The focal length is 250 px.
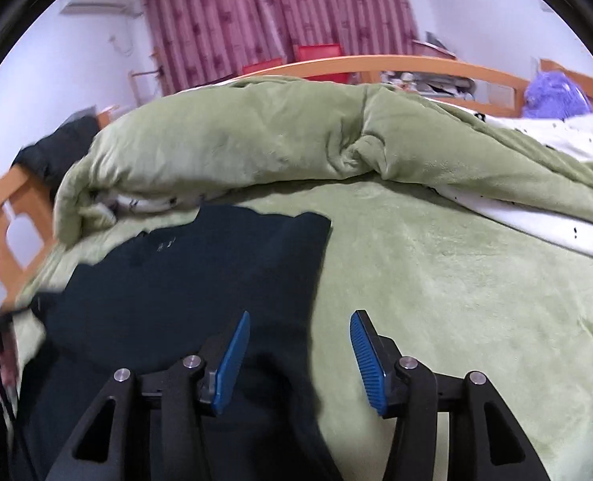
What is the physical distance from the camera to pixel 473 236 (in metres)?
0.264

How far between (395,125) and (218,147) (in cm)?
30.6

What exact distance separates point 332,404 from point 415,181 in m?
0.340

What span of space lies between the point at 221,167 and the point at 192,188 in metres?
0.088

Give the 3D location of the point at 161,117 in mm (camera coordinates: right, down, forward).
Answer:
(-284, -263, 413)

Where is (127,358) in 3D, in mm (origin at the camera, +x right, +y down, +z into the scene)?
(-195, 132, 208)

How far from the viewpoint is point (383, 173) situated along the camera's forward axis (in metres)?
0.387

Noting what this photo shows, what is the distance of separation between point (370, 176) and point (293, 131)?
6.49 inches

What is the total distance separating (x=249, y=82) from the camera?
498mm

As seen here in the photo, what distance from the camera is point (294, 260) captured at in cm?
27.6

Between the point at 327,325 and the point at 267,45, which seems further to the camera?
the point at 267,45

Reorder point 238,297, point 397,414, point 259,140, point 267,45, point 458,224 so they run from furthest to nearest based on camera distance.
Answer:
1. point 267,45
2. point 259,140
3. point 458,224
4. point 238,297
5. point 397,414

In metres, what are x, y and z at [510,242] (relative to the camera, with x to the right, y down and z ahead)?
(0.289, -0.003, 0.237)

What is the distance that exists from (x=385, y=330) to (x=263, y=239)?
0.647 ft

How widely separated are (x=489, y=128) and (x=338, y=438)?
491 millimetres

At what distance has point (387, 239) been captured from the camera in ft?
0.963

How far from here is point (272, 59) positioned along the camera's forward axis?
1632 mm

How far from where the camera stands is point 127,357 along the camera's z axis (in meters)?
0.208

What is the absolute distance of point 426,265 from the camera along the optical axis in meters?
0.246

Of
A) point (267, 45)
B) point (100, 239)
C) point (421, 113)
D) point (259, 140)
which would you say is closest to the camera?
point (421, 113)

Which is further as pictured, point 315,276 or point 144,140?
point 144,140

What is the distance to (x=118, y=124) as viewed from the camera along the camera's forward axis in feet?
1.473
